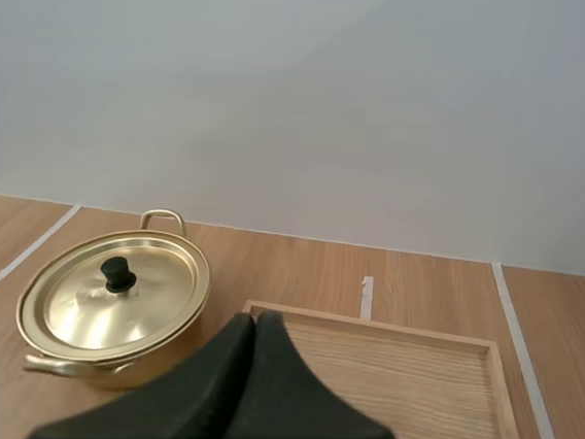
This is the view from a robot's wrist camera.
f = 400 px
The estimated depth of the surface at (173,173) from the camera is 55.1 centimeters.
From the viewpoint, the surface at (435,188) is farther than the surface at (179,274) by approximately 7.3 centimeters.
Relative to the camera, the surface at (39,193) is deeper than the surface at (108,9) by 18.9 centimeters.
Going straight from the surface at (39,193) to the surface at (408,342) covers 58.7 centimeters.
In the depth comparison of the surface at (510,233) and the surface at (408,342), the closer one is the surface at (408,342).
